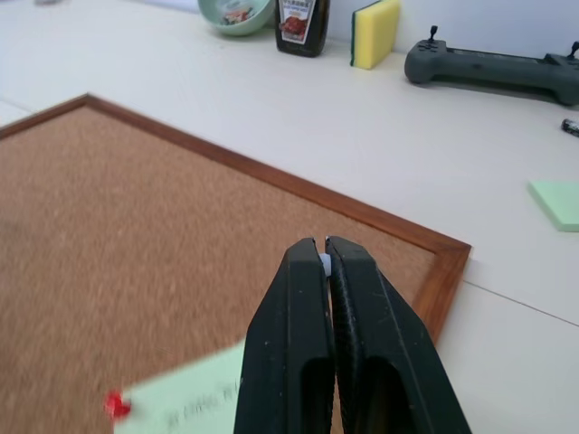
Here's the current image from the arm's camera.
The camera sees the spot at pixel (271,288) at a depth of 8 cm.
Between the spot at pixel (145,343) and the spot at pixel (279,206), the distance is 12 cm.
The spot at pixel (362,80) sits 45 cm from the camera.
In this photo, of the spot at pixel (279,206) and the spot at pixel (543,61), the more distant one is the spot at pixel (543,61).
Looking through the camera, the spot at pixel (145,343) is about 17 cm away.
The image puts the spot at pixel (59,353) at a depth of 17 cm.
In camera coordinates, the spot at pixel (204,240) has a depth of 23 cm.
